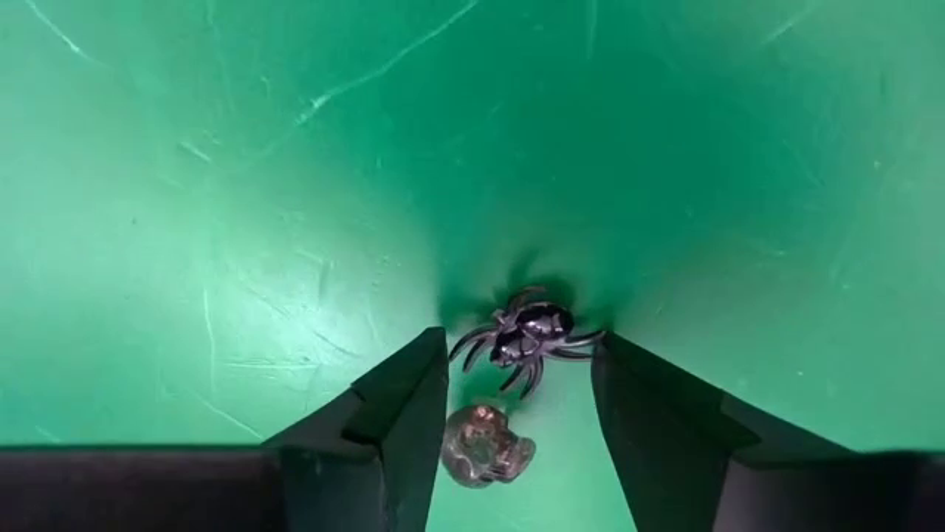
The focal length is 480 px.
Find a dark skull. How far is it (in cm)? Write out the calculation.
Pixel: (488, 455)
Endpoints: (454, 478), (507, 421)
Span in the image = √((507 − 454)² + (478 − 421)²) = 78 px
Real span ≈ 1.8 cm
Distance from the camera = focal length × real span ÷ span in the image = 480 × 1.8 ÷ 78 = 11.1 cm
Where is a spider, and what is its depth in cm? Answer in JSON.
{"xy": [526, 334], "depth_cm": 10.0}
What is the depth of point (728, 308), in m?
0.092
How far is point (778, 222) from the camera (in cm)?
8.2
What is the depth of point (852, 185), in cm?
7.6
